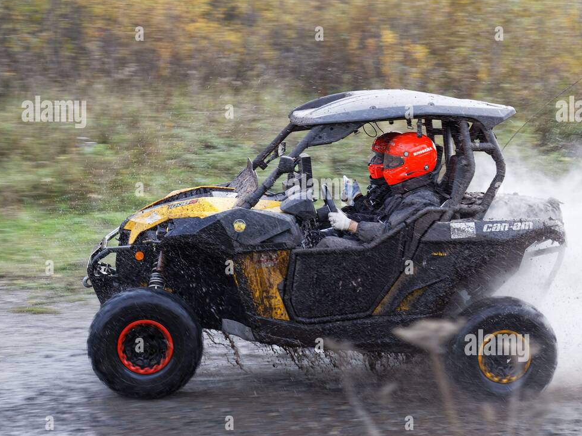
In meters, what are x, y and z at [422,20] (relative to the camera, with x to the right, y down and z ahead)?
(2.00, -3.01, 13.14)

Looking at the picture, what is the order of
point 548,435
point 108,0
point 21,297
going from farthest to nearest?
point 108,0 > point 21,297 > point 548,435

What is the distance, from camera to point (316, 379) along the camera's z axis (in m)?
6.08

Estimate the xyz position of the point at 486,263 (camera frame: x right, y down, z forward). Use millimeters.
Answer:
(1261, 296, 5578)

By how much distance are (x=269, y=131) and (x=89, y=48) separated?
3070 mm

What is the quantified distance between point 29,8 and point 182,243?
8.84 meters

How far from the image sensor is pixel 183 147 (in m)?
11.7

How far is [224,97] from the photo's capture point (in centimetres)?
1272

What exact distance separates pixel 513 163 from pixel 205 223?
725 centimetres

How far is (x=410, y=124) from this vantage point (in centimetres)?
599

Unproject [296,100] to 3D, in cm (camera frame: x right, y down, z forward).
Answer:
(8, -171, 1272)

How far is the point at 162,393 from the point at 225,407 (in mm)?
408

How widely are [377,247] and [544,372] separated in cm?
137

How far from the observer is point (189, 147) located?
11.7m

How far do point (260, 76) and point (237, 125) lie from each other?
1239 millimetres

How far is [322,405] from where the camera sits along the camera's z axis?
5.54 metres

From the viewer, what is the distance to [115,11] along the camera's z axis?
42.7 feet

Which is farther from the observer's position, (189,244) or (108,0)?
(108,0)

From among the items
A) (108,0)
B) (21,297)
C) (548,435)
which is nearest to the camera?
(548,435)

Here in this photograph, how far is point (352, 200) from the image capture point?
20.5 ft

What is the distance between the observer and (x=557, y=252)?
6491 millimetres

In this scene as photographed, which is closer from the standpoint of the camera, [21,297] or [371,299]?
[371,299]

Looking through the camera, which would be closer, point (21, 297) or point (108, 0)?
point (21, 297)
